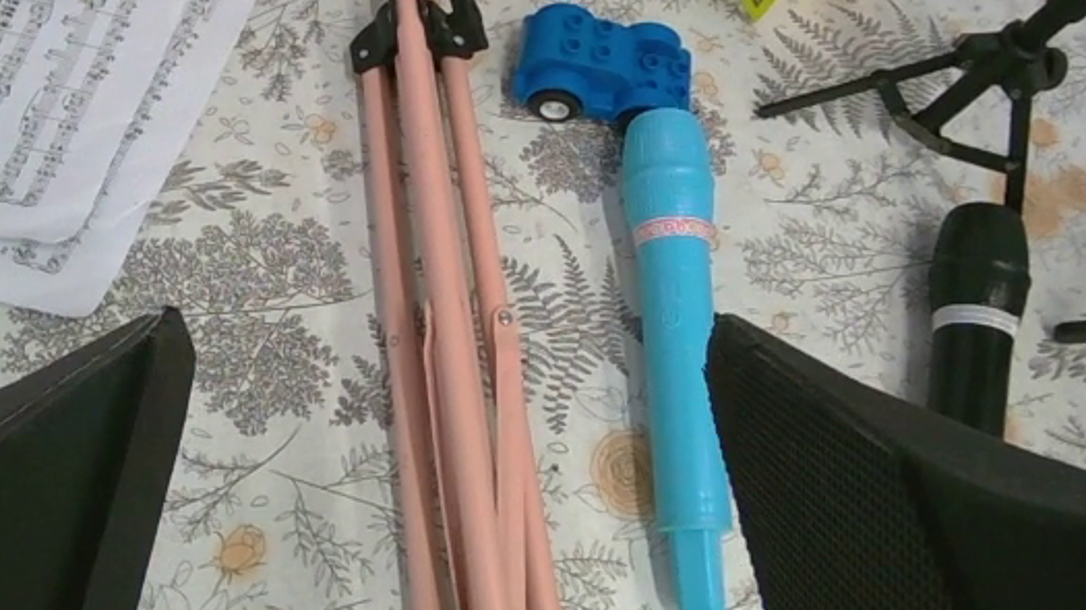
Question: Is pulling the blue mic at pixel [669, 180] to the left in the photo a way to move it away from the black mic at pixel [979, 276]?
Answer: yes

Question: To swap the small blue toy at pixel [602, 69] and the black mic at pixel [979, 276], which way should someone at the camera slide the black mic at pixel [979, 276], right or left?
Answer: left

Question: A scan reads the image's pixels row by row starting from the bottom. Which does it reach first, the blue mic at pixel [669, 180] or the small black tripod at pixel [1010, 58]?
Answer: the blue mic

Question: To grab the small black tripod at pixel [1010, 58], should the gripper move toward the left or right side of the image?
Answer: right

